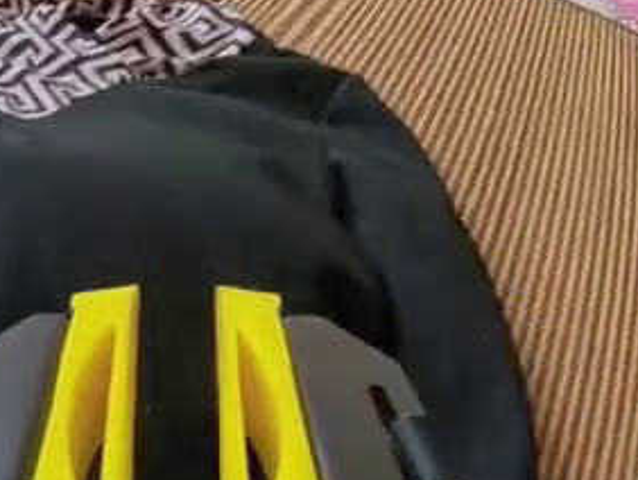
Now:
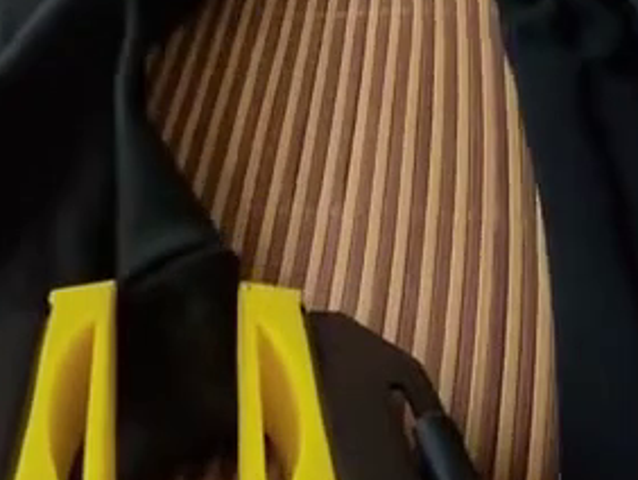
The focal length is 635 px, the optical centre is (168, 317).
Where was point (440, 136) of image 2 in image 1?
out of view
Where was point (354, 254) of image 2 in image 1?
out of view
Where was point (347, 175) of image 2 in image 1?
out of view
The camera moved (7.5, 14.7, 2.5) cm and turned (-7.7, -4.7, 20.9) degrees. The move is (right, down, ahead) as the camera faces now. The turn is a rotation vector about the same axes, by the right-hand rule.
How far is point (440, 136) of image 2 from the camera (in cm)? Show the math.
In image 1: out of view, so can't triangulate
Estimated depth ≈ 17.3 cm
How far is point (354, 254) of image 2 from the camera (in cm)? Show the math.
In image 1: out of view, so can't triangulate
Estimated depth ≈ 16.7 cm
